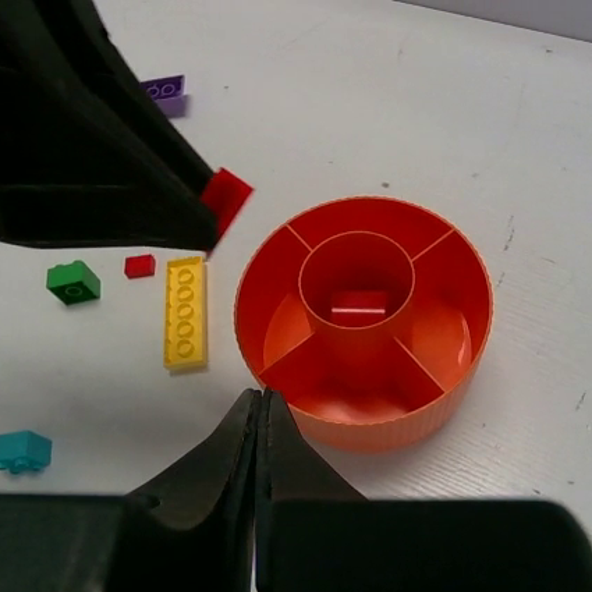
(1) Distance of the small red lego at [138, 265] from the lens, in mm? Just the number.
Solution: 463
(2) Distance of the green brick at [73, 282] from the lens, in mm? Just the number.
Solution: 440
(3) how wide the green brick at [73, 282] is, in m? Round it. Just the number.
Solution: 0.04
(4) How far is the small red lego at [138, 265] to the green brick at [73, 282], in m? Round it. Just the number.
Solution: 0.06
